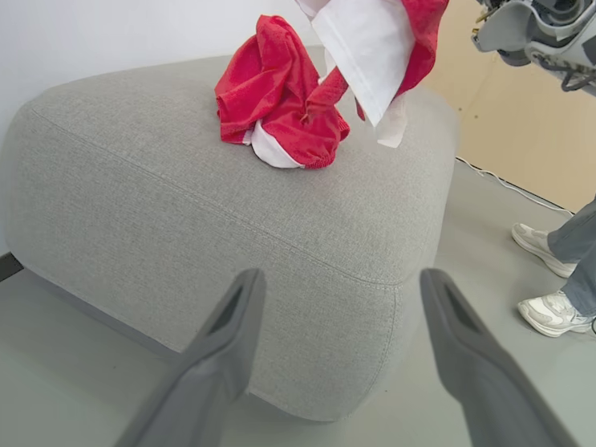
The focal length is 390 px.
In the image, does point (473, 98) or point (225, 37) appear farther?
point (473, 98)

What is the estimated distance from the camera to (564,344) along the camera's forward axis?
904 millimetres

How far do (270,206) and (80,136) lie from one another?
0.222 meters

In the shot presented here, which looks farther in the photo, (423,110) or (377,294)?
(423,110)

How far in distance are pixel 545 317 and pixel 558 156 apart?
96.6cm

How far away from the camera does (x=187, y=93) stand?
1.781 feet

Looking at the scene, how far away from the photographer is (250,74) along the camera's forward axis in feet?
1.621

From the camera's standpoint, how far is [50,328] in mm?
607

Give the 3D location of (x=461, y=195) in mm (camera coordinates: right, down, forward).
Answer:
(627, -109, 1458)

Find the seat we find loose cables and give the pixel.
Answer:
(319, 225)

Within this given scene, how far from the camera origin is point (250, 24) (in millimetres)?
867

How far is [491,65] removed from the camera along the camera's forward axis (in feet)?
4.949

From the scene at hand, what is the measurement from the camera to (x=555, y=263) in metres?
1.174

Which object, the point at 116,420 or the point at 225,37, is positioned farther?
the point at 225,37

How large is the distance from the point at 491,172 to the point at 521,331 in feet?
3.253

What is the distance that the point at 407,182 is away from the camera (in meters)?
0.545

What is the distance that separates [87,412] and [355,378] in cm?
35.0

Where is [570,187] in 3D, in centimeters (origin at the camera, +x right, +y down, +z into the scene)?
(118.5, -15.9, 158.1)
